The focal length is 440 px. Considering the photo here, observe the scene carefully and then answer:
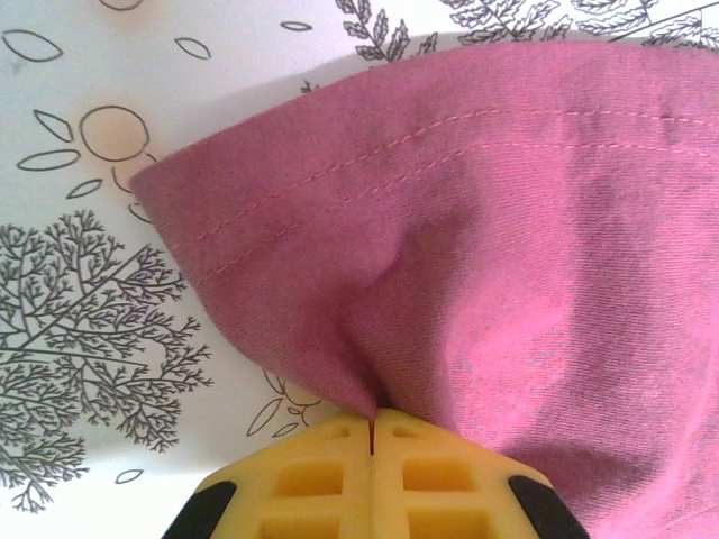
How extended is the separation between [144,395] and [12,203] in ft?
0.139

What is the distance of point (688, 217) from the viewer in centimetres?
9.4

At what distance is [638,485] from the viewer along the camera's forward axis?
101 millimetres

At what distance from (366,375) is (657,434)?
0.229 ft

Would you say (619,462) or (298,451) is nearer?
(298,451)

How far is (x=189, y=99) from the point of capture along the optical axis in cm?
7.8

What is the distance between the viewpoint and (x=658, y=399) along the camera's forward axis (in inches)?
3.87

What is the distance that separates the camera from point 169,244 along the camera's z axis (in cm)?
8.0

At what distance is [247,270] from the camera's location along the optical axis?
0.269 ft

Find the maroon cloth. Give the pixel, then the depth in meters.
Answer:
[483, 225], 0.085 meters

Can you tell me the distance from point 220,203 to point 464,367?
0.058 m

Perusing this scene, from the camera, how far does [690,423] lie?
0.103 m

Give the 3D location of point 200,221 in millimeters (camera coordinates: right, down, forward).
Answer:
(-30, -9, 80)

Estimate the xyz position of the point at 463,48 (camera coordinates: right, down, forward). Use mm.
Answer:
(19, -41, 81)

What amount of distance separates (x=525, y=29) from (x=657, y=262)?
5.6 cm

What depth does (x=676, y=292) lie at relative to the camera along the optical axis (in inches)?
3.75

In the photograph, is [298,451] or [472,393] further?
[472,393]
